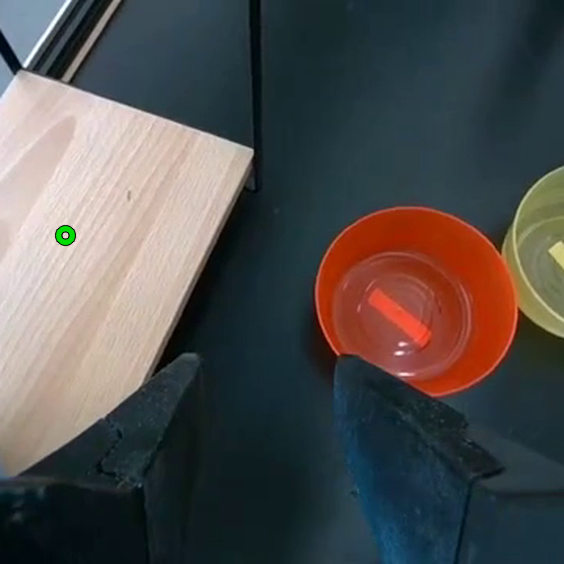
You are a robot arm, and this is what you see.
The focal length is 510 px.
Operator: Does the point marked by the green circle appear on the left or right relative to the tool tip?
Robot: left
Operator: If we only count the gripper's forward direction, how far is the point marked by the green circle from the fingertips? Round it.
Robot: 23 centimetres
